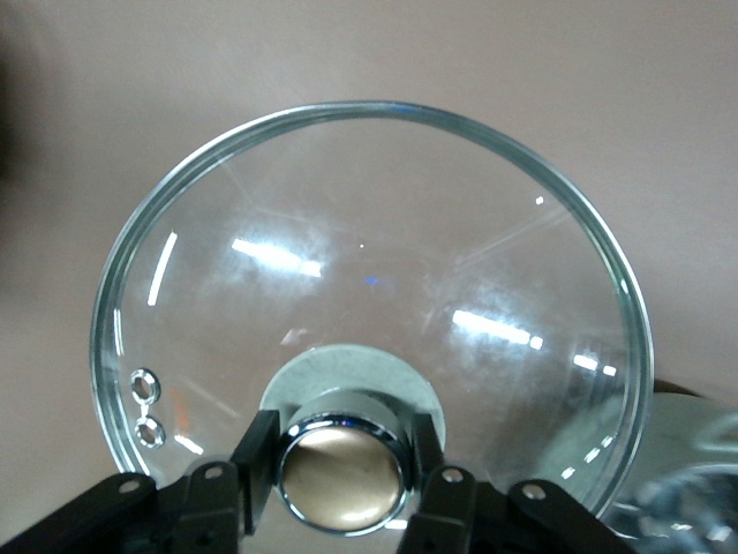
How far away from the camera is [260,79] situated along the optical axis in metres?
0.452

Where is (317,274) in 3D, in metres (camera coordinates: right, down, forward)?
(-0.025, -0.004, 0.207)

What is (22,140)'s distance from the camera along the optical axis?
496 millimetres

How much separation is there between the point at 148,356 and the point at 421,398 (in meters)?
0.124

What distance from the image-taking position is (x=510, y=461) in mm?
223

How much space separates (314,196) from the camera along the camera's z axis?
19.8cm

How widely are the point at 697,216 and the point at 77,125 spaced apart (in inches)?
25.59

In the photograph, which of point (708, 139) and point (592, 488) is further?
point (708, 139)

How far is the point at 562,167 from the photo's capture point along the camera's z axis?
0.436 m

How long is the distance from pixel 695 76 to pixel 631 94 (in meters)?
0.056

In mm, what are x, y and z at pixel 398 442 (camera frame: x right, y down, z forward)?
(8, 47, 131)

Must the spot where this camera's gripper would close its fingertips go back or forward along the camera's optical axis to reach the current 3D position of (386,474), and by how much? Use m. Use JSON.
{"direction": "back", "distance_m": 0.034}

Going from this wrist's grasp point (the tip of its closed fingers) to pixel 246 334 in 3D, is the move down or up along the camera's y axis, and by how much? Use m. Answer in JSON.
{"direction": "up", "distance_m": 0.039}

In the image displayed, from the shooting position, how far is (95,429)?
0.569 meters

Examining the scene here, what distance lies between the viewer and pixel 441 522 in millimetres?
91

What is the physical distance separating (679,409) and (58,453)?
2.404 ft

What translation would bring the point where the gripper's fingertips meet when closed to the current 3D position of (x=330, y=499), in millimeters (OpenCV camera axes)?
(-2, 3, -31)

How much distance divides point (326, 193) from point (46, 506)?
678 millimetres

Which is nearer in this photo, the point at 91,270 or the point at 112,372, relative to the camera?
the point at 112,372

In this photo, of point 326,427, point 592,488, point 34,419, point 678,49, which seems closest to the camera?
point 326,427

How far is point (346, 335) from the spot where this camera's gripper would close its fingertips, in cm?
6.6

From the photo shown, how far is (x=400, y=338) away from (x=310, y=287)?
0.069 meters

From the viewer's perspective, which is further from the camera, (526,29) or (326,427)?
(526,29)

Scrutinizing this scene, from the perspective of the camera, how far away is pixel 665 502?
0.363 meters

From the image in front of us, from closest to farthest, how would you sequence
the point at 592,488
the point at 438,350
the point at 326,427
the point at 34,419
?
the point at 326,427 < the point at 592,488 < the point at 438,350 < the point at 34,419

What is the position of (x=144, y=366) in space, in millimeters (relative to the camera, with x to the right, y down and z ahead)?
(-101, 37, 197)

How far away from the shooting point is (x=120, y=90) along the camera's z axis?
0.471 m
